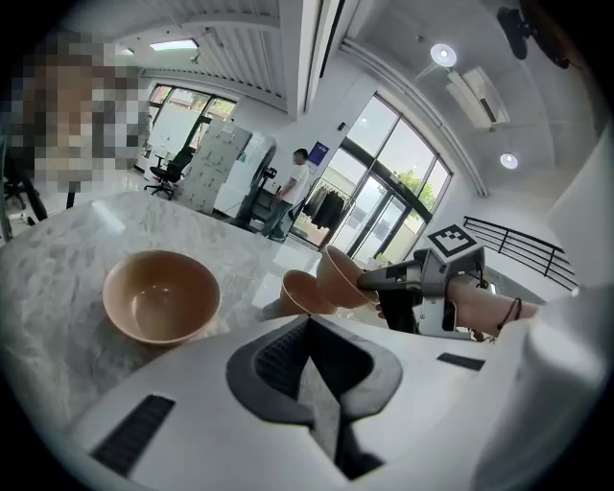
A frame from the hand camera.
> Find the real distance, not the image one, between the surface at column 266, row 117 and the surface at column 297, row 244. Use centimeters. No need to be exact.
291 centimetres
> The surface at column 297, row 244 is how far from the camera? Use centimeters. No need to be exact.
341 centimetres
> checking depth order, the surface at column 180, row 202 or the surface at column 275, row 257 nearer the camera?
The surface at column 275, row 257
> Check whether the surface at column 266, row 117 lies at a greater depth than the surface at column 374, row 232.
No
> the depth at the surface at column 406, row 255? Use centimeters. No need to be exact.
409 centimetres
